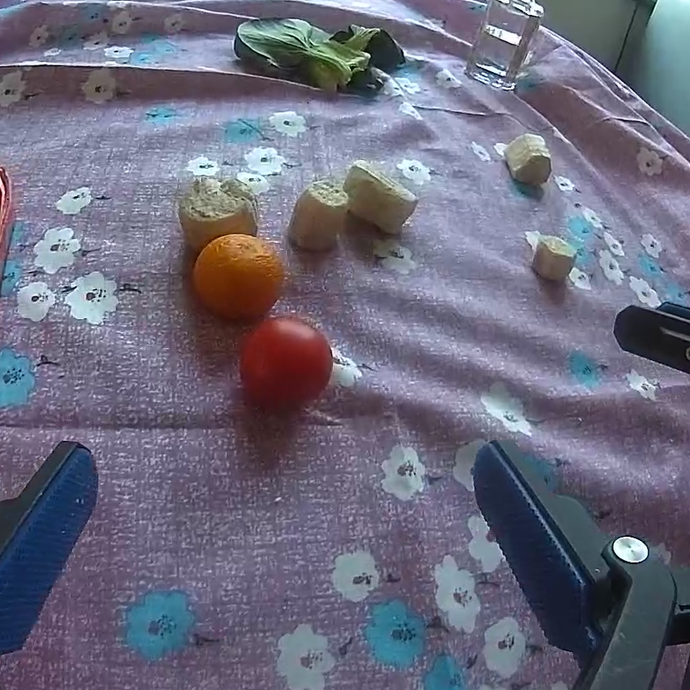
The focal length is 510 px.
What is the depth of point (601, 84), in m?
0.38
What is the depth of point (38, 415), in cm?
16.7
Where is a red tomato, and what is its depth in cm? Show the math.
Position in the image: (286, 361)
Opposite edges: (238, 364), (333, 364)
Size in pixels = 333 - 238 = 95 px
True size ≈ 3.2 cm
Depth = focal length · true size / size in pixels = 510 · 3.2 / 95 = 17.2 cm
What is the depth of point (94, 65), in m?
0.30
